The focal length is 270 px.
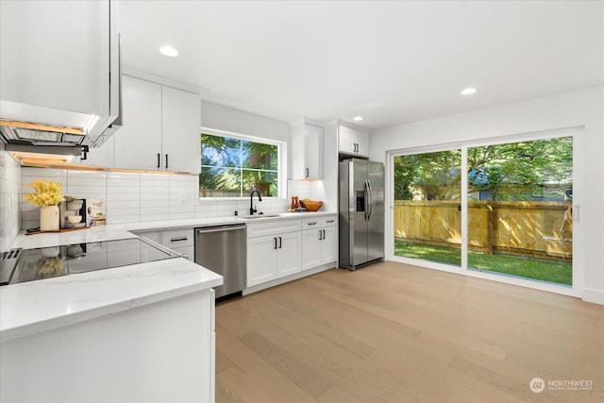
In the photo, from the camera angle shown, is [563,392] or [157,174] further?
[157,174]

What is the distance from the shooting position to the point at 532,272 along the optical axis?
352 cm

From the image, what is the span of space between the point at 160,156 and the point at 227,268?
1.36 m

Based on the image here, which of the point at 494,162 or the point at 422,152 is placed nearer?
the point at 494,162

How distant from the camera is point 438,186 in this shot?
432cm

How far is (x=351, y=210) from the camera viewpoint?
423cm

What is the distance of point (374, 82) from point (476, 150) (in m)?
2.11

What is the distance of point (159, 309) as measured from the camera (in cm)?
85

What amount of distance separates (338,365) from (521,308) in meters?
2.23

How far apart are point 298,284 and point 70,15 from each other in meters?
3.30

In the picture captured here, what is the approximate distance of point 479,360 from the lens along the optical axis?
1925 millimetres

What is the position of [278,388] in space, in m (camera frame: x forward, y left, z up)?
(1.66, 0.14, -1.15)

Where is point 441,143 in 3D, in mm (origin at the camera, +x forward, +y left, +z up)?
(4129, -2127, 880)

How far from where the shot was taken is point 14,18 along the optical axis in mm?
673

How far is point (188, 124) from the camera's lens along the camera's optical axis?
116 inches

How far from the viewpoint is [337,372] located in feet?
5.92

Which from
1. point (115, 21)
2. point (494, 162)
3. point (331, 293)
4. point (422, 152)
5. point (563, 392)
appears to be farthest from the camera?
point (422, 152)

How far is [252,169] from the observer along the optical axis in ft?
13.1

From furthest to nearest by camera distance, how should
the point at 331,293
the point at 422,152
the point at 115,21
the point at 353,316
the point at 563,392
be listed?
the point at 422,152 → the point at 331,293 → the point at 353,316 → the point at 563,392 → the point at 115,21

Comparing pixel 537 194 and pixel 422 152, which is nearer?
pixel 537 194

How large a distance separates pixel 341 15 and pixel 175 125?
77.1 inches

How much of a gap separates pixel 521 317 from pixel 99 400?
3286 millimetres

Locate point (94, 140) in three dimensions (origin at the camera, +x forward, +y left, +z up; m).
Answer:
(1.28, 0.98, 0.29)
